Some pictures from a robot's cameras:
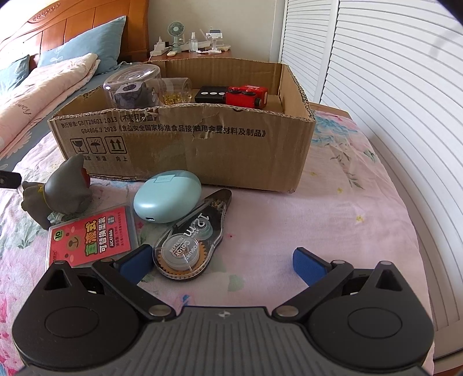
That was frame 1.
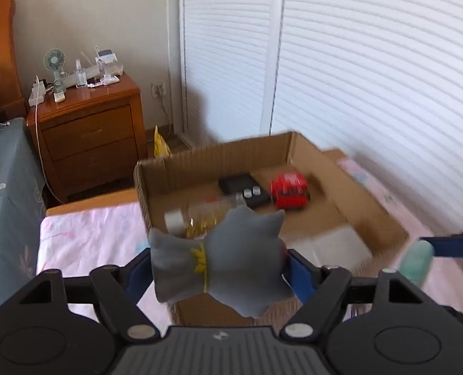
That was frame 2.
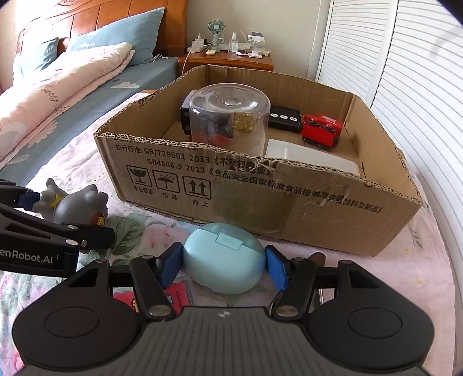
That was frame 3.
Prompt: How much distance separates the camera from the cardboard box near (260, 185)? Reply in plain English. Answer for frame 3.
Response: The distance from the camera to the cardboard box near (260, 185) is 0.132 metres.

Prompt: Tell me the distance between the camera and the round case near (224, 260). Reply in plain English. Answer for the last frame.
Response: The camera sees the round case near (224, 260) at a depth of 0.123 metres.

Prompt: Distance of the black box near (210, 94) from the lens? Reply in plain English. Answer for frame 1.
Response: From the lens, the black box near (210, 94) is about 0.305 metres away.

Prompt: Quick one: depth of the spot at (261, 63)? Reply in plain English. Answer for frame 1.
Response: Relative to the camera, the spot at (261, 63) sits at a depth of 0.309 metres.

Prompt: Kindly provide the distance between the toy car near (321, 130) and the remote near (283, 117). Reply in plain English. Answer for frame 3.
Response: The actual distance between the toy car near (321, 130) and the remote near (283, 117) is close to 0.064 metres.

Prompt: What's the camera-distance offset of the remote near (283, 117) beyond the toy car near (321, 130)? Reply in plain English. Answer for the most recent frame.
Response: Relative to the toy car near (321, 130), the remote near (283, 117) is further back by 0.044 metres.

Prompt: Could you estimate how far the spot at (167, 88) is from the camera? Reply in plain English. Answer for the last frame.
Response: From the lens, the spot at (167, 88) is about 0.221 metres away.

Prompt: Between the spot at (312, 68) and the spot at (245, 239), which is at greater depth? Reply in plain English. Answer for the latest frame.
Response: Of the spot at (312, 68) and the spot at (245, 239), the one sitting further away is the spot at (312, 68).

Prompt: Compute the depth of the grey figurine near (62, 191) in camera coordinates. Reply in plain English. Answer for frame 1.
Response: From where the picture was taken, the grey figurine near (62, 191) is about 0.146 metres away.

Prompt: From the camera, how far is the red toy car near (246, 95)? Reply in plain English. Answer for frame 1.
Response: In camera coordinates, the red toy car near (246, 95) has a depth of 0.262 metres.

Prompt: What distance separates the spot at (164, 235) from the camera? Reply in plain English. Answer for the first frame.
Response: The range from the camera to the spot at (164, 235) is 0.149 metres.

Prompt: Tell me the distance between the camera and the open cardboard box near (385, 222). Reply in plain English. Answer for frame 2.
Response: The depth of the open cardboard box near (385, 222) is 0.273 metres.

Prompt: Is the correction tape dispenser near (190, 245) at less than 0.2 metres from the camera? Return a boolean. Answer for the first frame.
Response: True

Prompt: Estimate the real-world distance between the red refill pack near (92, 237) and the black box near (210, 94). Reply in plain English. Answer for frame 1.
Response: Between the red refill pack near (92, 237) and the black box near (210, 94), the distance is 0.262 metres.

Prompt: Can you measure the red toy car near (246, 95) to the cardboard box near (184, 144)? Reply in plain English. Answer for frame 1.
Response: The direct distance between the red toy car near (246, 95) and the cardboard box near (184, 144) works out to 0.149 metres.

